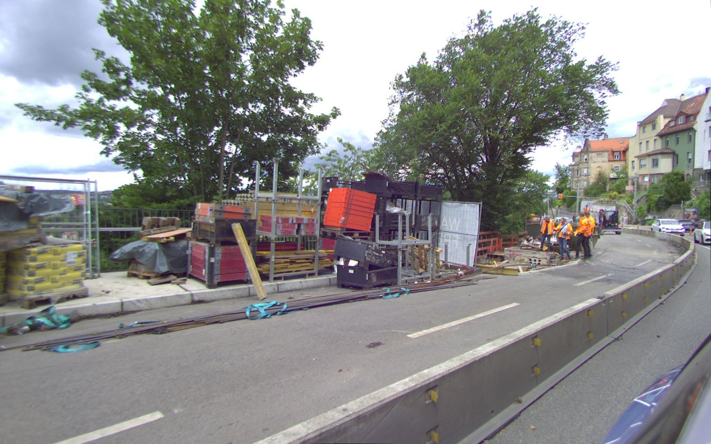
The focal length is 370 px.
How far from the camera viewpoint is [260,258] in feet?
25.6

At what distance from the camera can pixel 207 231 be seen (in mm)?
7005

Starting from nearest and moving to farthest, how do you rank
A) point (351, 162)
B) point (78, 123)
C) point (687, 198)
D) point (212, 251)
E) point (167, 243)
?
point (212, 251) < point (167, 243) < point (78, 123) < point (351, 162) < point (687, 198)

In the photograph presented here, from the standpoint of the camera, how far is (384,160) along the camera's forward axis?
24.3 m

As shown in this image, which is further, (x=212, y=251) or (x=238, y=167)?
(x=238, y=167)

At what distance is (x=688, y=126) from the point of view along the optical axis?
204 feet

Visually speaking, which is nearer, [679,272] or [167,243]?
[167,243]

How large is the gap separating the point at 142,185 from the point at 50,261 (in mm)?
4649

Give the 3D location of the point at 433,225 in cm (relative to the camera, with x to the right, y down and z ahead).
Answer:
(248, 21, 1103)

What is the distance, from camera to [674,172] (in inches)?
2427

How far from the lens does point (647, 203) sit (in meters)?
62.8

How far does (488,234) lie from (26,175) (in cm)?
2247

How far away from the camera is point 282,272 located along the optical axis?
7653mm

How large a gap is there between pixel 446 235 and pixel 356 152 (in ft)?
26.4

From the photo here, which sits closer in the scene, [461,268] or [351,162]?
[461,268]

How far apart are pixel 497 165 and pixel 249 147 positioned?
1522 centimetres

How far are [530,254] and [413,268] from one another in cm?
1034

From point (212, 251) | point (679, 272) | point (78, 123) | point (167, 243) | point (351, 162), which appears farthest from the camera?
point (351, 162)

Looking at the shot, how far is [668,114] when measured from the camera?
225 ft

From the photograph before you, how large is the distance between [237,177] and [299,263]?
4.26 m

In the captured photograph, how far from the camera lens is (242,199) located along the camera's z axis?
8150mm

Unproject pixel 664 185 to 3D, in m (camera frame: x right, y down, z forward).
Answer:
(53.61, -5.31, 62.84)

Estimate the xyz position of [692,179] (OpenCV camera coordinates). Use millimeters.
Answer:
(51829, -5600, 55786)
